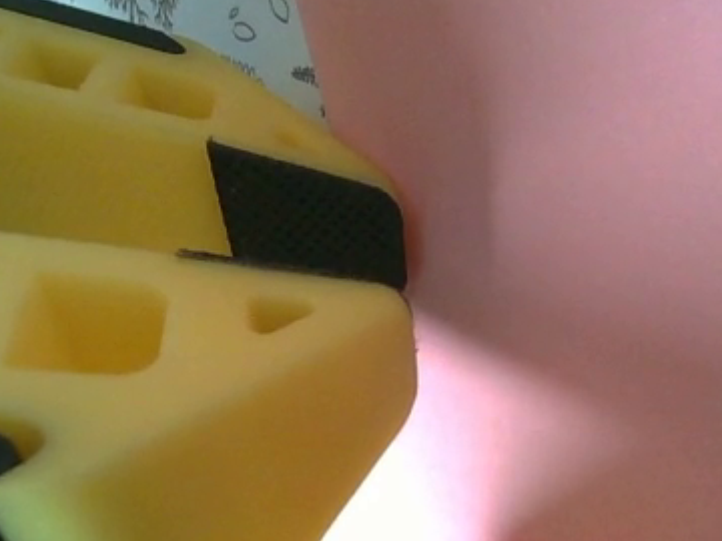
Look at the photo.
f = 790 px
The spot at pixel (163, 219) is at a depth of 89 millimetres.
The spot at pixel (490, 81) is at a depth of 79 millimetres.
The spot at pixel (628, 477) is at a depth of 73 millimetres.
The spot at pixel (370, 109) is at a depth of 95 millimetres.
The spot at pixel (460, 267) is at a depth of 87 millimetres.
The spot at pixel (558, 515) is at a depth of 82 millimetres.
